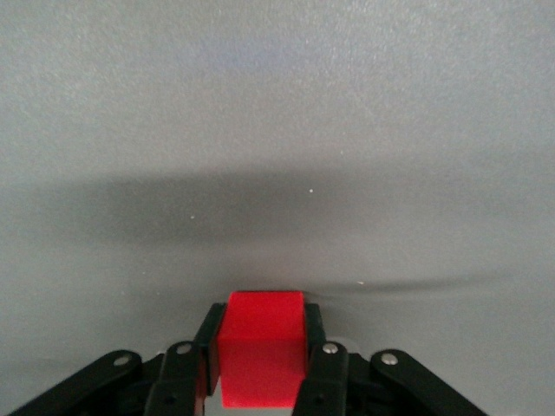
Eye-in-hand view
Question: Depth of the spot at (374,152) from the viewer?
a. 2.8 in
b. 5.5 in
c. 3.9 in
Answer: b. 5.5 in

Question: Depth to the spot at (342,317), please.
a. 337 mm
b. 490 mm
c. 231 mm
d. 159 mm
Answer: d. 159 mm

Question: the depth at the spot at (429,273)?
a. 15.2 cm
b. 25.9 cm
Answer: a. 15.2 cm

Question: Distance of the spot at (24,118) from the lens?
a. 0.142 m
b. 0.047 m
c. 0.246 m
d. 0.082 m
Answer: a. 0.142 m

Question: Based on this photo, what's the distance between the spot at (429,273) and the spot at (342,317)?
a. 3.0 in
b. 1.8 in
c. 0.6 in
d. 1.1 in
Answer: b. 1.8 in

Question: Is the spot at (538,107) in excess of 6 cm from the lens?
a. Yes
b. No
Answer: a. Yes

